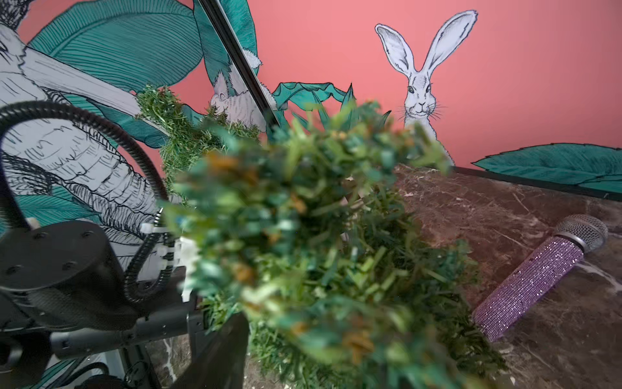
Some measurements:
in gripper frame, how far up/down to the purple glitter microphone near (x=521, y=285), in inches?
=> 6 inches down
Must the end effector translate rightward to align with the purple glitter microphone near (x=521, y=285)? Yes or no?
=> Yes
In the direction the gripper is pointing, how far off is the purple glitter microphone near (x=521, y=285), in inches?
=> 7 inches
